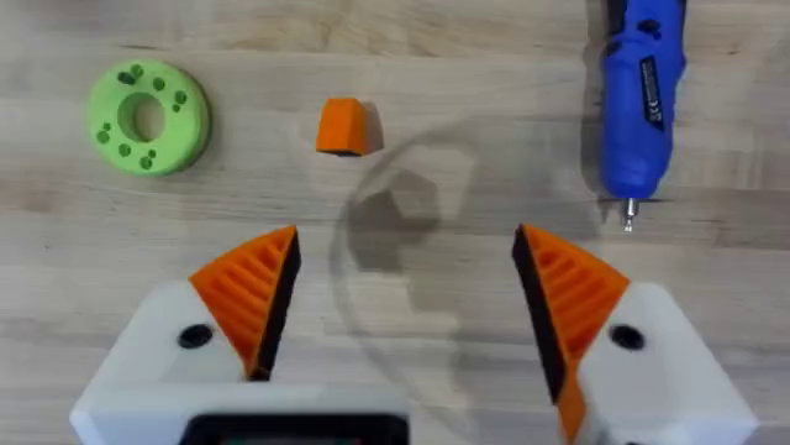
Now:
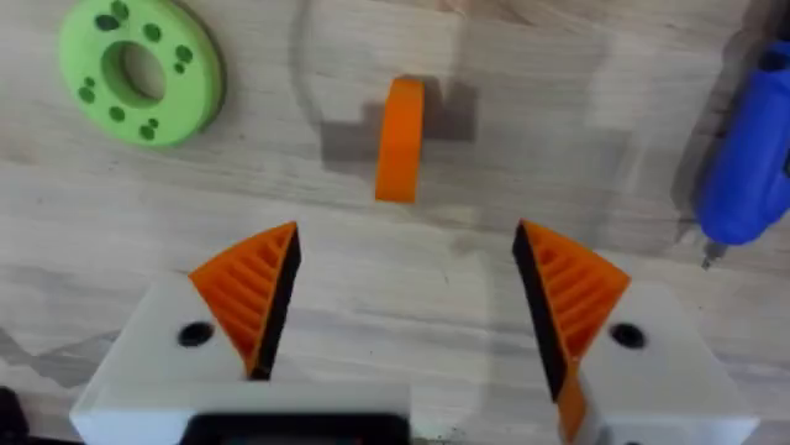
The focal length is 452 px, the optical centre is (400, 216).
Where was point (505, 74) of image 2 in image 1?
[425, 94]
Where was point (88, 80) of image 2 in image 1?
[106, 125]
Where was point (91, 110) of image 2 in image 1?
[105, 148]
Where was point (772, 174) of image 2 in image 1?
[640, 125]
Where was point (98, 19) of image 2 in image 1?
[120, 75]
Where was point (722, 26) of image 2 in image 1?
[575, 42]
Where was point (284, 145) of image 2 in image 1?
[257, 171]
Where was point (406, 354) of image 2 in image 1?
[381, 380]
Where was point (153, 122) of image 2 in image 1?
[152, 153]
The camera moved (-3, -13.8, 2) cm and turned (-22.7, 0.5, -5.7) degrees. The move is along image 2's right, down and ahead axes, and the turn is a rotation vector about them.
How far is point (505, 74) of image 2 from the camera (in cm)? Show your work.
In image 1: (425, 94)
Lens distortion: small
Without the rotation = (425, 94) rotated by (22.7, -0.5, 5.7) degrees = (451, -130)
Disparity in y = -130 - 74 = -204 px
Pixels from centre = -130 - 216 = -346 px
Depth = (focal length · move down - pixels from centre · move ahead) / disparity = (452 · (-13.8) - (-346) · 2) / (-204) = (-6237.6 - (-692)) / (-204) = -5545.6 / (-204) = 27.2 cm
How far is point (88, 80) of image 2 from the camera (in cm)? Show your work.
In image 1: (106, 125)
Lens distortion: small
Without the rotation = (106, 125) rotated by (22.7, -0.5, 5.7) degrees = (63, -130)
Disparity in y = -130 - 80 = -210 px
Pixels from centre = -130 - 216 = -346 px
Depth = (focal length · move down - pixels from centre · move ahead) / disparity = (452 · (-13.8) - (-346) · 2) / (-210) = (-6237.6 - (-692)) / (-210) = -5545.6 / (-210) = 26.4 cm
